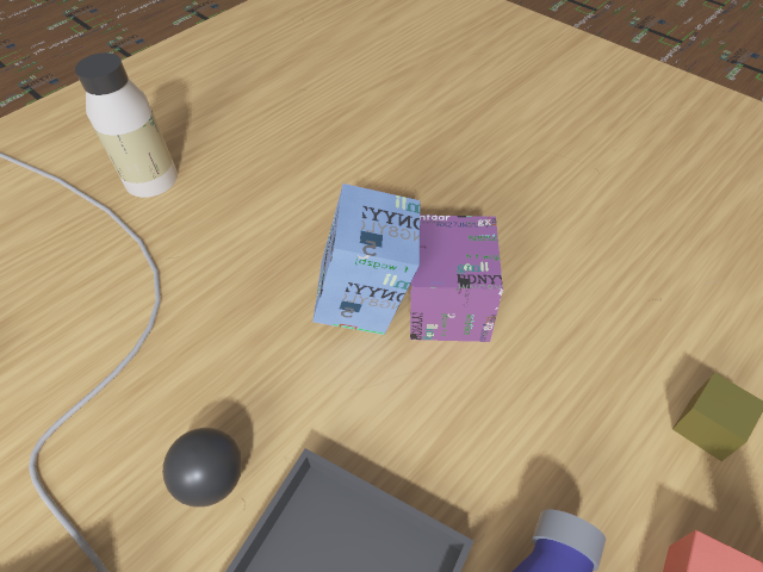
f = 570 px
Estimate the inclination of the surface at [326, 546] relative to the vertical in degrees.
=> 90
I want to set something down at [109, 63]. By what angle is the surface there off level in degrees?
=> 0
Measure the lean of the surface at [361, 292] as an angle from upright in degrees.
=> 0
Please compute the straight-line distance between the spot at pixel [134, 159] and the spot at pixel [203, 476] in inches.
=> 10.0
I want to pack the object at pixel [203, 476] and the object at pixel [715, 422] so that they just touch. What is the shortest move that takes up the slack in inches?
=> 9.4
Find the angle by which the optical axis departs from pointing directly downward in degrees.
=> 37
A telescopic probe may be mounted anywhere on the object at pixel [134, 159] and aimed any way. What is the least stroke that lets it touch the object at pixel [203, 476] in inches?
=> 8.7
